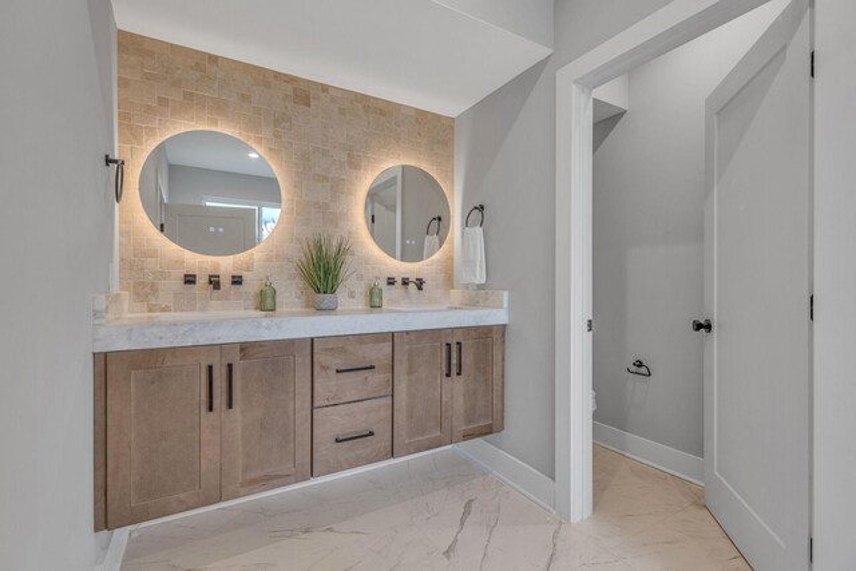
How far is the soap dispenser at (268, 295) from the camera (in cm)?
216.0
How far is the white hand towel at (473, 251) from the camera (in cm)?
249.2
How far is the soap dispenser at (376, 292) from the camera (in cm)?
248.3
